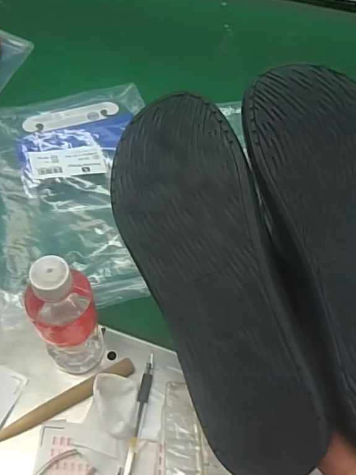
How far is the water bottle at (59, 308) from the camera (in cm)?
41.2
